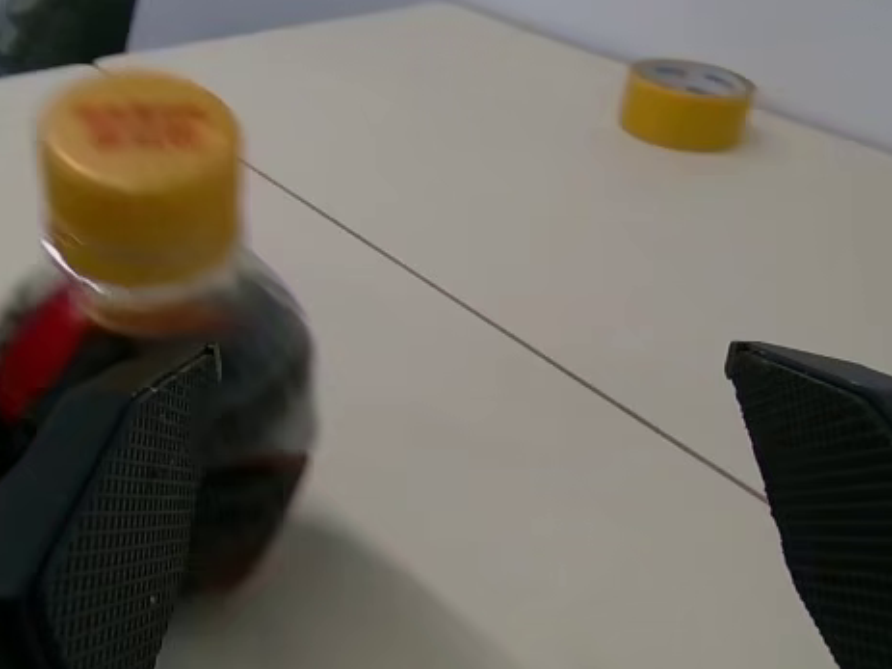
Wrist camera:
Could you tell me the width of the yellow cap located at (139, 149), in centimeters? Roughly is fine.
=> 3 cm
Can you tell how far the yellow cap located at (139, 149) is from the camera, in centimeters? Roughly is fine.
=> 12 cm
